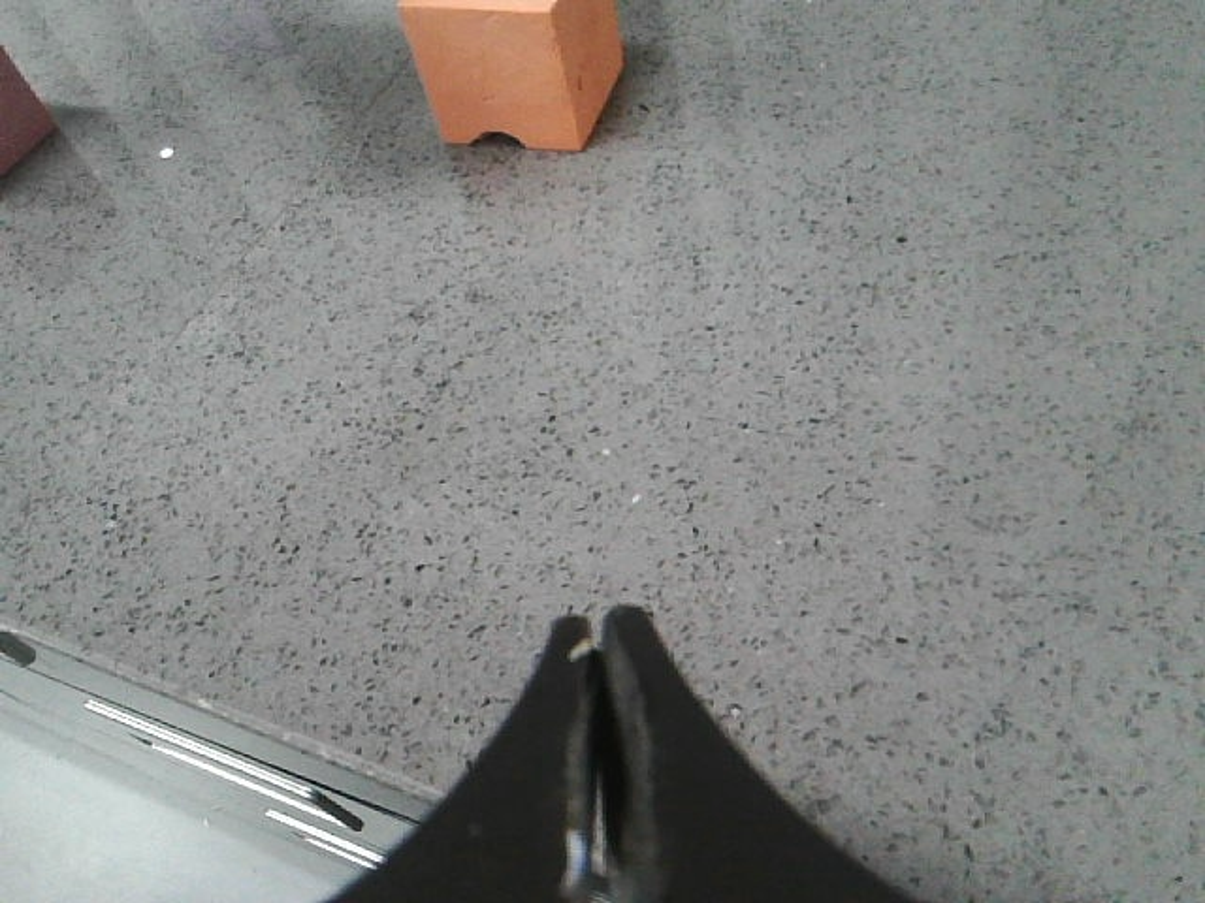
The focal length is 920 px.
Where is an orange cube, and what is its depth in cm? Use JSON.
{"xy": [524, 70], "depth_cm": 34.7}
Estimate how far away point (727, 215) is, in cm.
33.6
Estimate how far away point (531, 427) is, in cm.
29.1
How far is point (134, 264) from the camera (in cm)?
37.0
